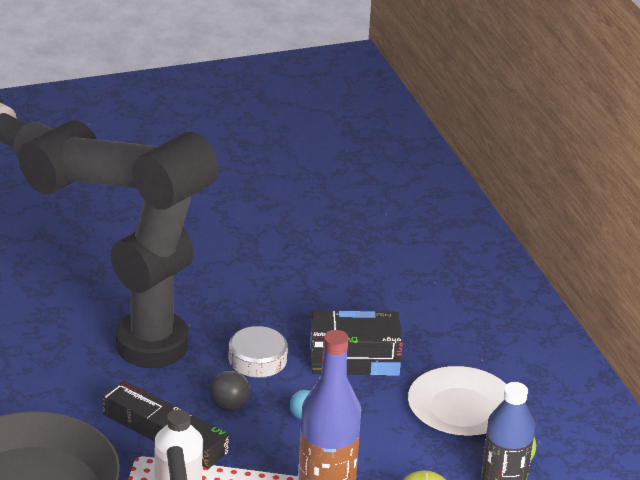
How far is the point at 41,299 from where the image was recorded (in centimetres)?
309.3

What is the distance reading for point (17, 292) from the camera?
10.184 ft

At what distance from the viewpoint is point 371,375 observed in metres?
2.981

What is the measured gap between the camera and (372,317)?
2.993m

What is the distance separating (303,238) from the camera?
128.23 inches

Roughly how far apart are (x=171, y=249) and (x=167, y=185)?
153mm

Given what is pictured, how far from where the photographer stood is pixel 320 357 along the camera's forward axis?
2.958 metres

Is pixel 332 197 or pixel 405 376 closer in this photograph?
pixel 405 376

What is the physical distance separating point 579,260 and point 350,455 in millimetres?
615

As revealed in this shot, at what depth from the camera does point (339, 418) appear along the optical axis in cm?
259.0

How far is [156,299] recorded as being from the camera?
2.923m

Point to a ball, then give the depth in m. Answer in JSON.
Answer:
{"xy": [230, 390], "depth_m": 2.863}

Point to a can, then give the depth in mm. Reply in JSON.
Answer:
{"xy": [258, 352], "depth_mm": 2956}

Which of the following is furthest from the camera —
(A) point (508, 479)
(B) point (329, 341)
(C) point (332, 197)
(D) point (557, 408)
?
(C) point (332, 197)

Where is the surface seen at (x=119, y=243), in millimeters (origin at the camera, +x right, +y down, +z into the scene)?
(-282, 5, 2880)

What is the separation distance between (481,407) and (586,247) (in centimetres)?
30.5

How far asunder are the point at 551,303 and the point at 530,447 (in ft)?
1.567

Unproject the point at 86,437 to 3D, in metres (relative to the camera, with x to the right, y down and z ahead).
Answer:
(-0.318, 0.269, 2.790)

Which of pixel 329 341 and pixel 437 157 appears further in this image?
pixel 437 157
